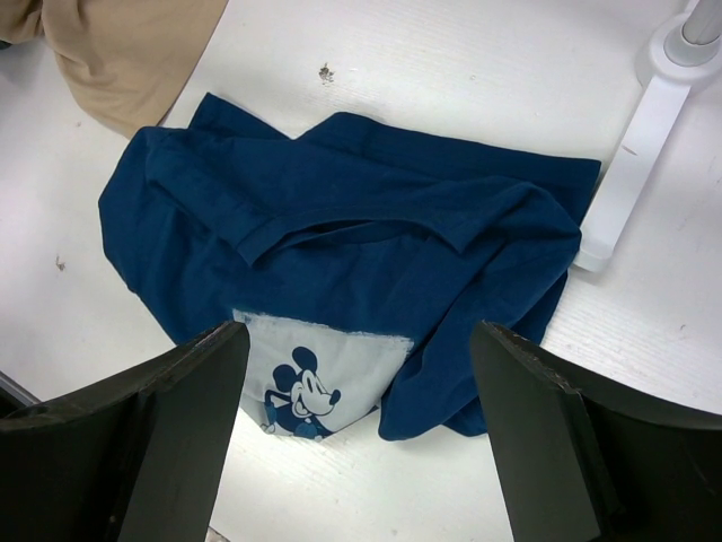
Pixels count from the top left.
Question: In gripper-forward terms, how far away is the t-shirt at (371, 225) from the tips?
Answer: about 20.0 cm

